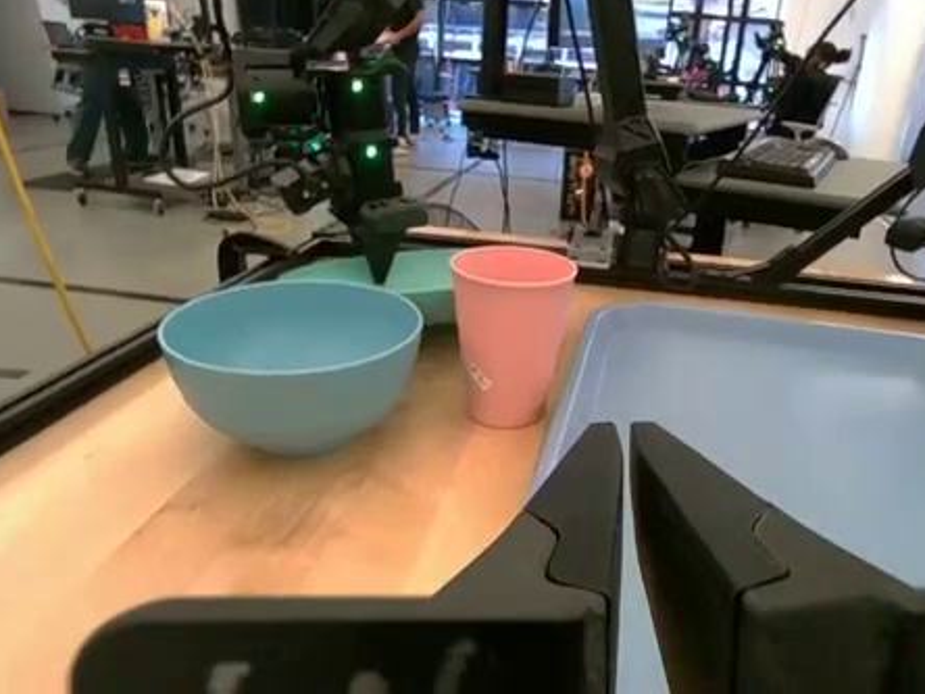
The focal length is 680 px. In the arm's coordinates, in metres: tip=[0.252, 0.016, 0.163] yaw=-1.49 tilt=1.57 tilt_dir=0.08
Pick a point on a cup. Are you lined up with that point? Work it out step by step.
Cup: at (515, 388)
Going straight down, the gripper lands: below the picture
Gap right in the picture ≈ -0.027 m
Gap up in the picture ≈ 0.316 m
Picture right, in the arm's axes = (cos(yaw), sin(yaw)) = (cos(-1.49), sin(-1.49)) = (0.081, -0.997)
Picture up, in the arm's axes = (-sin(yaw), cos(yaw)) = (0.997, 0.081)
Move = gap right * picture right + gap up * picture up = -0.027 * (0.081, -0.997) + 0.316 * (0.997, 0.081) = (0.313, 0.053) m
Target = tip + move = (0.252, 0.016) + (0.313, 0.053) = (0.565, 0.069) m
Length of the move = sqrt(0.313^2 + 0.053^2) = 0.317 m
Lined up (within 0.02 m)? 0.317 >= 0.02, so no
